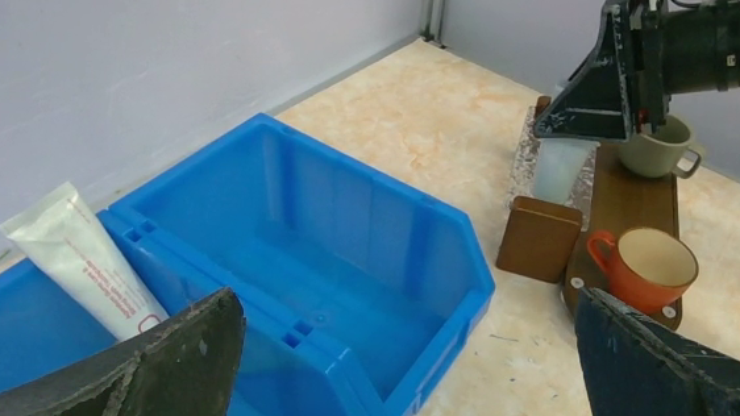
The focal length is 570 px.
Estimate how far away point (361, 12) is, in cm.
76.8
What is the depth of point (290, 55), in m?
0.701
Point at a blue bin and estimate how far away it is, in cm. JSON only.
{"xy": [346, 252], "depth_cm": 50.7}
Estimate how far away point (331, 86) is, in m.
0.729
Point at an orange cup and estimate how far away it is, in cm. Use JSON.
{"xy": [648, 265], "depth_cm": 43.7}
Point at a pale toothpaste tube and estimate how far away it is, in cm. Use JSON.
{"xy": [59, 234], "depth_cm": 35.1}
